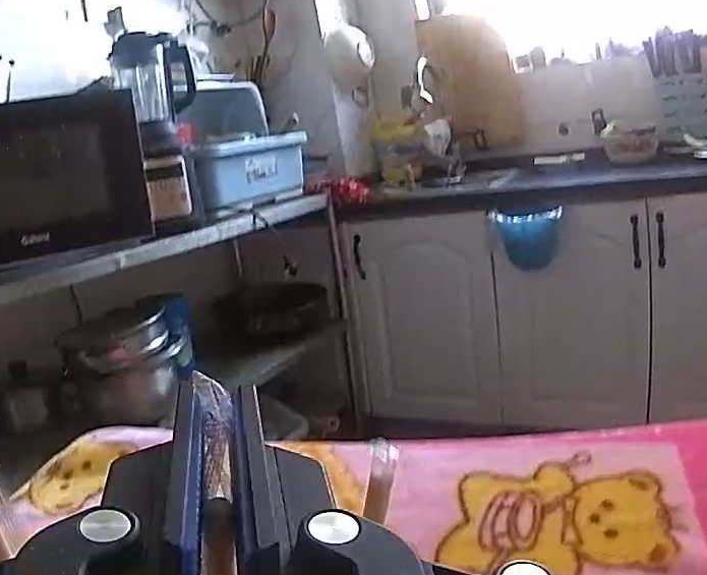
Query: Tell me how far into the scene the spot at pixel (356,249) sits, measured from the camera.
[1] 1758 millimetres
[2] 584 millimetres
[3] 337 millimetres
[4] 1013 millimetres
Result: 1
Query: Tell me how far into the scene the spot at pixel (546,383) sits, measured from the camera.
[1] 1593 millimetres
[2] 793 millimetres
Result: 1
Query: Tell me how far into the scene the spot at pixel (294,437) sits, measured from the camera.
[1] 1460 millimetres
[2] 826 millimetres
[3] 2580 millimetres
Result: 1
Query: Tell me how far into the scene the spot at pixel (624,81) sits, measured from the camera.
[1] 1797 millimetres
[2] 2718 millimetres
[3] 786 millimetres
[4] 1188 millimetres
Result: 1
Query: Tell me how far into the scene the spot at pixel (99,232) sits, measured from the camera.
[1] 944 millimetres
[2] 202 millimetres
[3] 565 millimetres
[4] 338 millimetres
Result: 1
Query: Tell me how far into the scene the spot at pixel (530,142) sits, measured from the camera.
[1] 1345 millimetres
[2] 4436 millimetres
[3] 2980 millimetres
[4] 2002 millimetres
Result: 4
